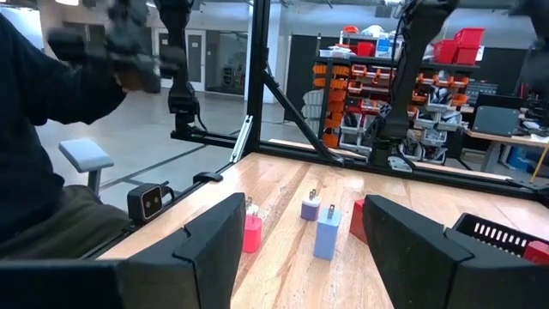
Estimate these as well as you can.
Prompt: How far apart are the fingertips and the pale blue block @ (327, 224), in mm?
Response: 281 mm

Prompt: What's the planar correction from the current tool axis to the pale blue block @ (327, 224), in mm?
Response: Right by 59 mm / down by 162 mm

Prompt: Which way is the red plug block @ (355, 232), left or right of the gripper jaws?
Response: Right

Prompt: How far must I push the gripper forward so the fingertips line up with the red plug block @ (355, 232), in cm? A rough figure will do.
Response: 28 cm

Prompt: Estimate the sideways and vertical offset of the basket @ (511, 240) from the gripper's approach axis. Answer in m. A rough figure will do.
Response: Right by 0.33 m / down by 0.20 m

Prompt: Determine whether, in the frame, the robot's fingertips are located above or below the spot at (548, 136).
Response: Below

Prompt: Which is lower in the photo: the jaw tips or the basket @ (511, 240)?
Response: The basket @ (511, 240)

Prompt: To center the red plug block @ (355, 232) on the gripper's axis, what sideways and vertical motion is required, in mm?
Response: Right by 118 mm / down by 217 mm

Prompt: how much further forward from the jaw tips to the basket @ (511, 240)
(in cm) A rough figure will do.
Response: 23 cm

